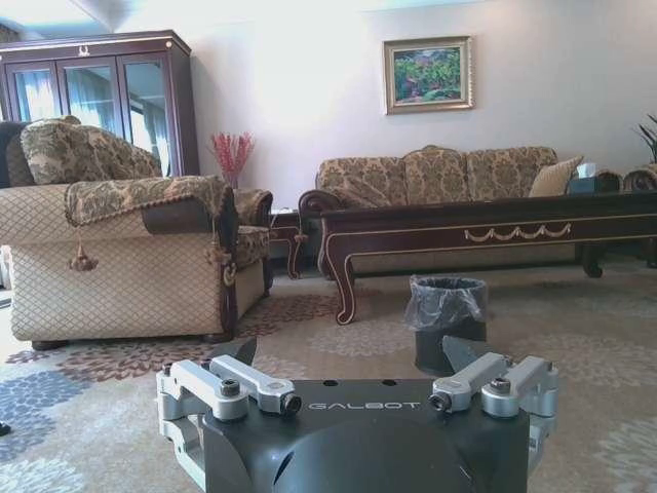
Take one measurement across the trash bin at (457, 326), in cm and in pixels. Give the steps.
True size ≈ 22.1 cm
Opposite edges: (409, 324), (485, 328)
Size in pixels = √((485 - 409)² + (328 - 324)²) = 76 px
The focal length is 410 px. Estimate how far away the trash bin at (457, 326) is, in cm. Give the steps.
Distance = focal length · true size / size in pixels = 410 · 22.1 / 76 = 119.2 cm
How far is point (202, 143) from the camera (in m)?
3.841
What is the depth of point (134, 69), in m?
3.418
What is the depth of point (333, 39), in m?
3.711
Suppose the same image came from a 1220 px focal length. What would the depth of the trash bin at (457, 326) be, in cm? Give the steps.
Distance = focal length · true size / size in pixels = 1220 · 22.1 / 76 = 354.8 cm
